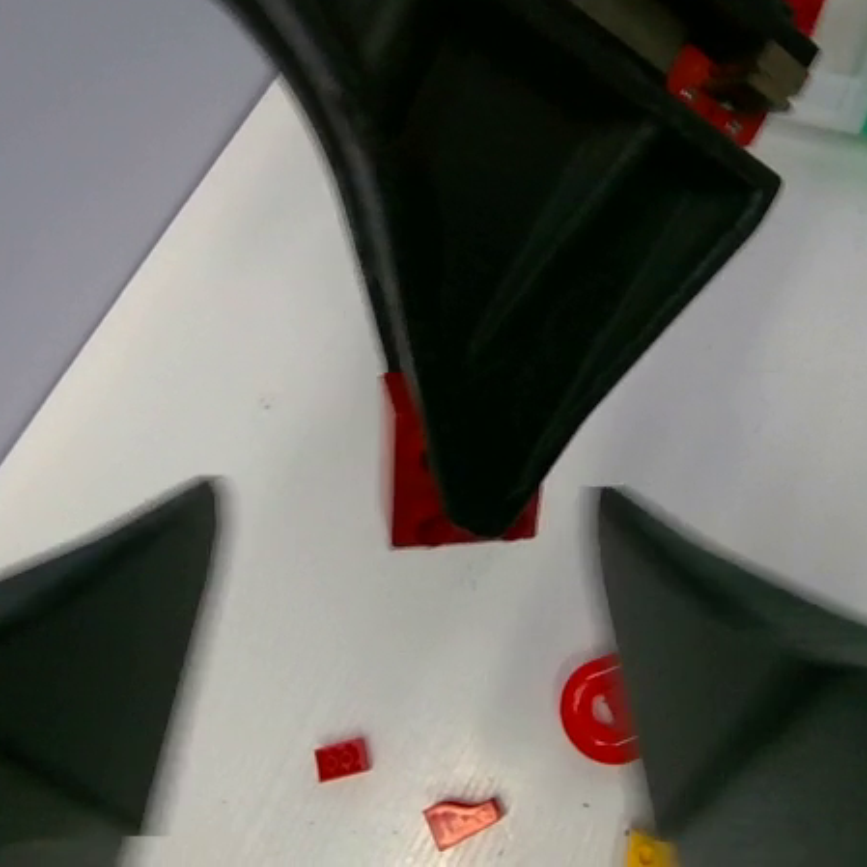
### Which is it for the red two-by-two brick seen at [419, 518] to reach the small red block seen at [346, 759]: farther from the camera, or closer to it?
farther

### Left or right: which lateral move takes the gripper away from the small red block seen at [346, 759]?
right

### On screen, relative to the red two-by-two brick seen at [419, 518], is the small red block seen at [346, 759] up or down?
down

